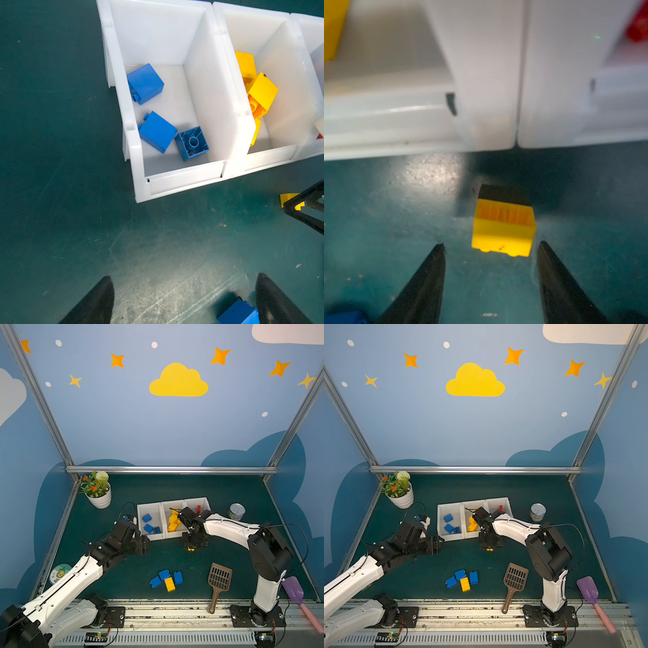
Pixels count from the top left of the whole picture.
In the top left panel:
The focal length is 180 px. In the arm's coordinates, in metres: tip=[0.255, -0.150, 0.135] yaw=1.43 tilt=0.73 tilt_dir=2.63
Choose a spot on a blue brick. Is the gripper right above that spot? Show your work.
Blue brick: pixel (238, 313)
Spot straight below the gripper: (149, 243)
Error right in the image ~ 0.106 m
Error up in the image ~ -0.077 m
Image right, in the arm's axes = (cos(yaw), sin(yaw)) = (cos(1.43), sin(1.43)) = (0.140, 0.990)
Image up, in the arm's axes = (-sin(yaw), cos(yaw)) = (-0.990, 0.140)
Move = error right * image right + error up * image up = 0.106 * (0.140, 0.990) + (-0.077) * (-0.990, 0.140) = (0.091, 0.094) m
New position = tip + move = (0.255, -0.150) + (0.091, 0.094) = (0.346, -0.056) m
Length of the move = sqrt(0.091**2 + 0.094**2) = 0.131 m
Lined up (within 0.02 m)? 0.131 >= 0.02, so no
